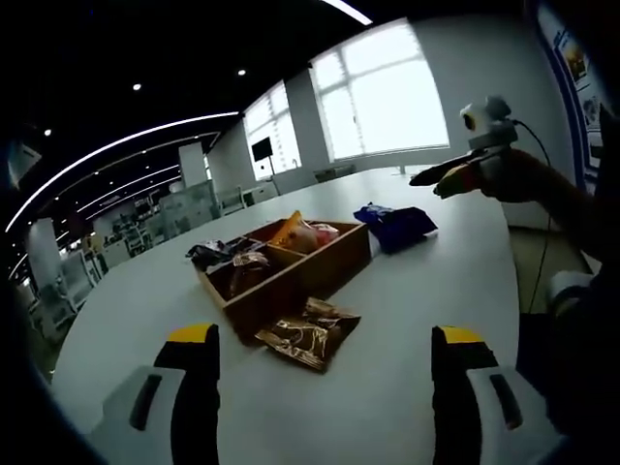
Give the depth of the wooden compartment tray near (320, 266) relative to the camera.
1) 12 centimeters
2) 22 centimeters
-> 2
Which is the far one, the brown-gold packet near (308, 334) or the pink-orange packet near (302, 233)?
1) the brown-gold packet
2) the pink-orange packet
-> 2
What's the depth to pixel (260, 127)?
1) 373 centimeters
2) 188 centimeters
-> 1
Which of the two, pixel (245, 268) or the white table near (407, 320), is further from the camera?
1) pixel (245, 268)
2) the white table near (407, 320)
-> 1
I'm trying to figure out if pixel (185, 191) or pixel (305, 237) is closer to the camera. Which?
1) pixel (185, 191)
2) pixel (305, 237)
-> 2
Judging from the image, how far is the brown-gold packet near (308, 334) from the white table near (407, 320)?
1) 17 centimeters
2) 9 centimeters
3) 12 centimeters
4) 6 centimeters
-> 2
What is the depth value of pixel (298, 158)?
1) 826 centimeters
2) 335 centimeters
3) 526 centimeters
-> 2
